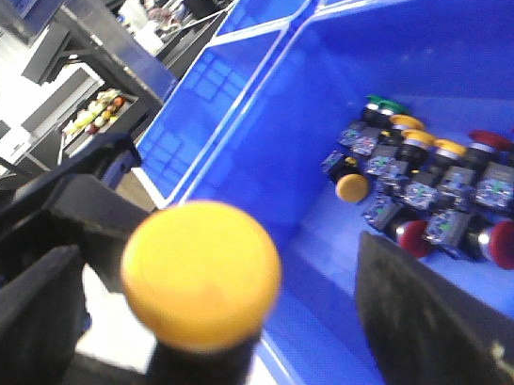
If this photo were flipped top-to-bottom, on which side would the red cap at (502, 233) appear, left or right?
[1] left [2] right
-> 2
If a tape measure were stretched from the yellow button at (200, 271) to the red cap at (502, 233), which way would it unroll in the image, left or right?
[1] right [2] left
-> 1
Which would a lidar pulse from the camera bounce back from sooner: the red cap at (502, 233) or the yellow button at (200, 271)?
[1] the red cap [2] the yellow button
-> 2
